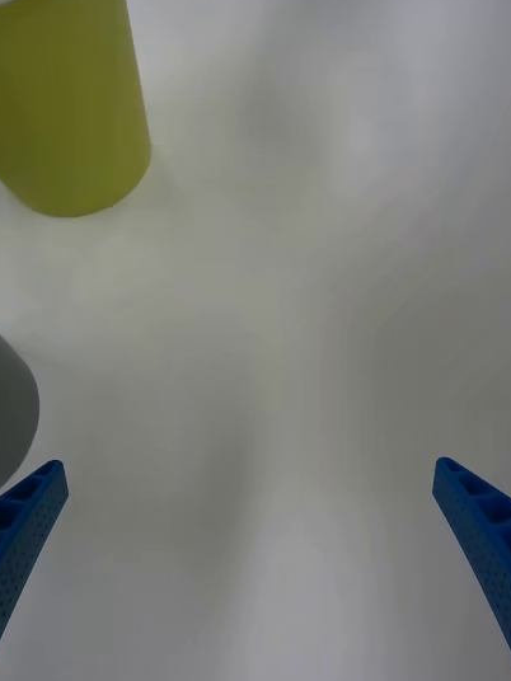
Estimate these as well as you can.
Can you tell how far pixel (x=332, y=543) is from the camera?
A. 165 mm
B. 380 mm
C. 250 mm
B.
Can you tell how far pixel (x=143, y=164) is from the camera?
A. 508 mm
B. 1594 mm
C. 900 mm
A.
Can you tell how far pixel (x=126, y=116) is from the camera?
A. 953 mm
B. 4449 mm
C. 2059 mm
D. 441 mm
D.
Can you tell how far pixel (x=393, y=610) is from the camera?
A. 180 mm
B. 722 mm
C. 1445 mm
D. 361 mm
D.
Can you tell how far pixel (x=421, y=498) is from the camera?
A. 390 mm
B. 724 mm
A.
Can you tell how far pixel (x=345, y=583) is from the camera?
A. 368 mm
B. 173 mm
A.
